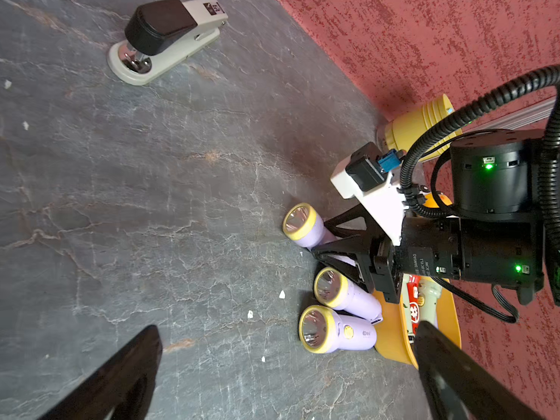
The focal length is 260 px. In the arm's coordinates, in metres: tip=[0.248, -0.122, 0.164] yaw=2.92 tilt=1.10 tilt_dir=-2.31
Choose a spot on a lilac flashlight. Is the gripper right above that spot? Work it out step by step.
Lilac flashlight: pixel (329, 330)
Spot straight below the gripper: (146, 323)
Gap right in the image ≈ 0.170 m
Gap up in the image ≈ -0.009 m
Image right, in the arm's axes = (cos(yaw), sin(yaw)) = (cos(2.92), sin(2.92)) = (-0.976, 0.220)
Image up, in the arm's axes = (-sin(yaw), cos(yaw)) = (-0.220, -0.976)
Move = gap right × image right + gap up × image up = 0.170 × (-0.976, 0.220) + (-0.009) × (-0.220, -0.976) = (-0.164, 0.046) m
Goal = tip + move = (0.248, -0.122) + (-0.164, 0.046) = (0.084, -0.076) m
Distance to move = √((-0.164)² + 0.046²) = 0.170 m
Lined up (within 0.02 m)? 0.170 ≥ 0.02, so no
